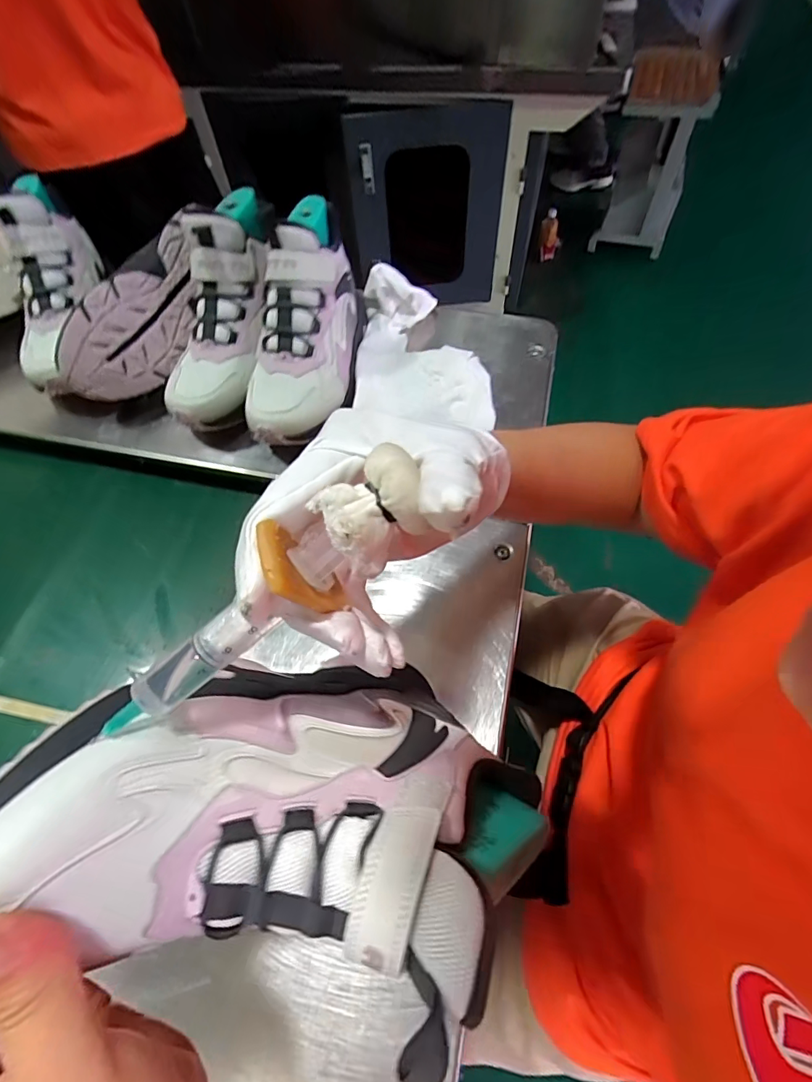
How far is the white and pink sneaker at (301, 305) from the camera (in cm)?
45.0
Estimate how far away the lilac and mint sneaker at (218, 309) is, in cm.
44.7
